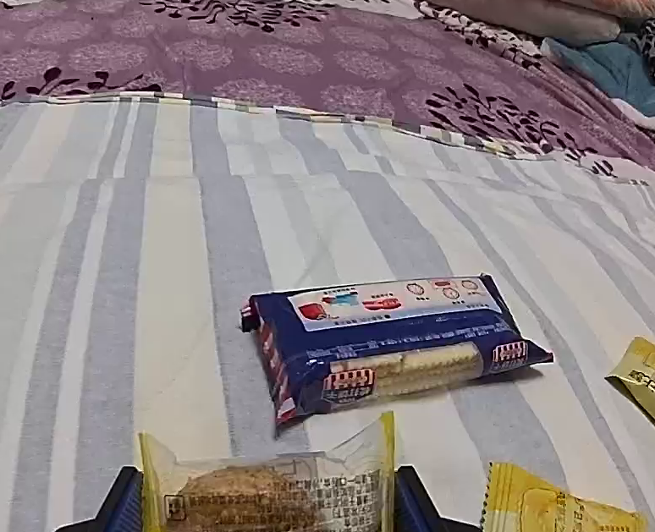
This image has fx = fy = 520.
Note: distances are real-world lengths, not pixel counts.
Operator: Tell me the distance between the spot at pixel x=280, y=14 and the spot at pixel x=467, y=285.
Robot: 29.2 in
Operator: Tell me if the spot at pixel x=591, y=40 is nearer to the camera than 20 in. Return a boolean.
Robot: False
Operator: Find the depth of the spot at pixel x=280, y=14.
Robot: 31.7 in
